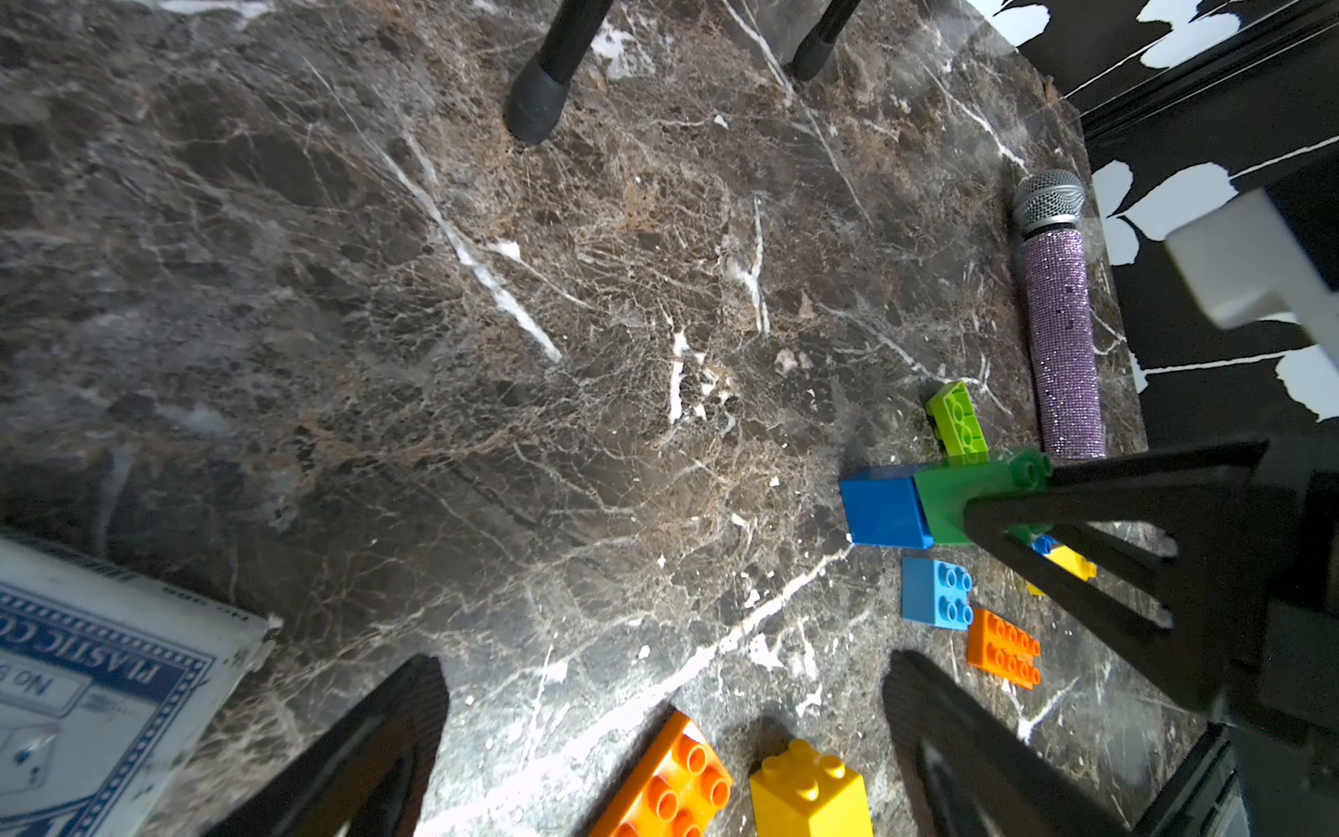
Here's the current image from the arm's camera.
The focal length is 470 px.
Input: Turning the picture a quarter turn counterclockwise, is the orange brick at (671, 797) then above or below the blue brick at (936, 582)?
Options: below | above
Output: below
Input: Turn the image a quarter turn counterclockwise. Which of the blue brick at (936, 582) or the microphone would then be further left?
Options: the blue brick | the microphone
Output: the microphone
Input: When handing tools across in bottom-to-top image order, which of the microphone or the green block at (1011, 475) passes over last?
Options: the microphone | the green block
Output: the microphone
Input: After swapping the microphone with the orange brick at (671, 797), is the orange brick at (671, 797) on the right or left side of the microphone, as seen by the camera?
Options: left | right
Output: right
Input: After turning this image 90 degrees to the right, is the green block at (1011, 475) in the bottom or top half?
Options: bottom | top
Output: bottom
